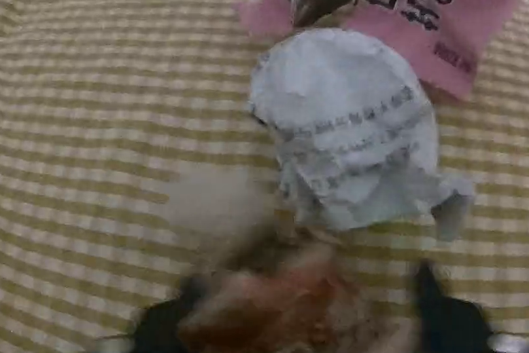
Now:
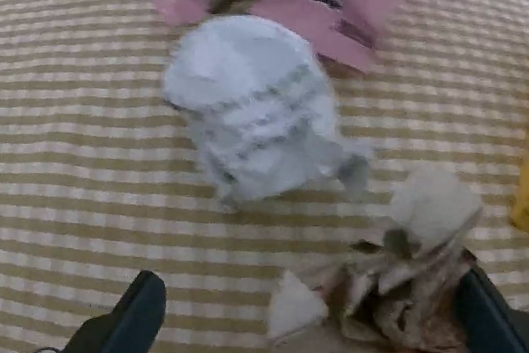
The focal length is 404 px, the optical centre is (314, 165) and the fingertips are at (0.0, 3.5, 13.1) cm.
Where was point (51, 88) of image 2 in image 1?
[118, 92]
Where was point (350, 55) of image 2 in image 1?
[446, 80]
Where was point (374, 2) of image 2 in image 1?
[471, 25]
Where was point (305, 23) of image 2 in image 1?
[401, 44]
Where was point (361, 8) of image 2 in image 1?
[458, 31]
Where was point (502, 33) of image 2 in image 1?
out of view
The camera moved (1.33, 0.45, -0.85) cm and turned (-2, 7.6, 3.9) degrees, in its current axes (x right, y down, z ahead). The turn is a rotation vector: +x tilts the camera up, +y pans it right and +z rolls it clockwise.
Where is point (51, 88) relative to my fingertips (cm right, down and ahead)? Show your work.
Same point in image 1: (118, 92)
Lens distortion: too large to triangulate
Depth by eye ≈ 16.5 cm
Right of the camera ≈ -12.9 cm
Down from the camera ≈ -3.7 cm
From the fingertips = (right, down, depth) - fingertips = (-12.9, -3.7, 16.5) - (0.0, 3.5, 13.1) = (-12.9, -7.2, 3.4) cm
Would closing now pinch that exact spot? no
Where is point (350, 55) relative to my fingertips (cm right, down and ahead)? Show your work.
Same point in image 1: (446, 80)
Lens distortion: too large to triangulate
Depth by eye ≈ 16.7 cm
Right of the camera = (x - centre x) × depth / focal length = (350 - 314) × 16.7 / 404 = 1.5 cm
Down from the camera = (y - centre y) × depth / focal length = (55 - 165) × 16.7 / 404 = -4.5 cm
From the fingertips = (right, down, depth) - fingertips = (1.5, -4.5, 16.7) - (0.0, 3.5, 13.1) = (1.5, -8.0, 3.6) cm
Would closing now pinch that exact spot? no
